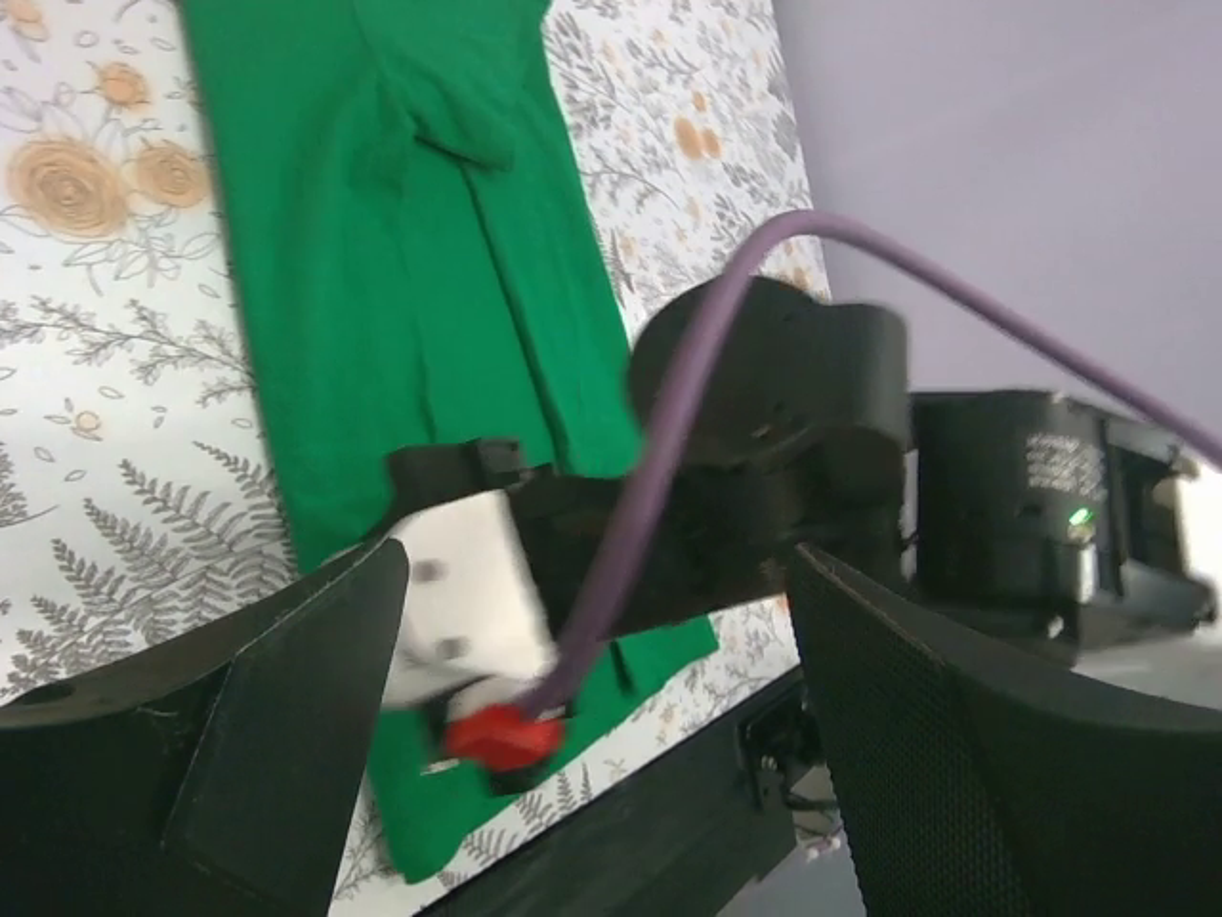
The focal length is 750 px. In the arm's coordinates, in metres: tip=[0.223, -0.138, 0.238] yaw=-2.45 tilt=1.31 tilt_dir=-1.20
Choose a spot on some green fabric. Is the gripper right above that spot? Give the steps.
Green fabric: pixel (430, 304)
Where the gripper would land: (429, 578)
Offset right in the picture ≈ 0.105 m
Offset up in the picture ≈ 0.172 m
Picture right, in the arm's axes = (cos(yaw), sin(yaw)) = (cos(-2.45), sin(-2.45)) = (-0.770, -0.638)
Picture up, in the arm's axes = (-sin(yaw), cos(yaw)) = (0.638, -0.770)
Move = offset right · picture right + offset up · picture up = 0.105 · (-0.770, -0.638) + 0.172 · (0.638, -0.770) = (0.029, -0.199) m
New position = tip + move = (0.223, -0.138) + (0.029, -0.199) = (0.252, -0.337) m
Distance to move = √(0.029² + (-0.199)²) = 0.201 m
Lined up (within 0.02 m)? 0.201 ≥ 0.02, so no
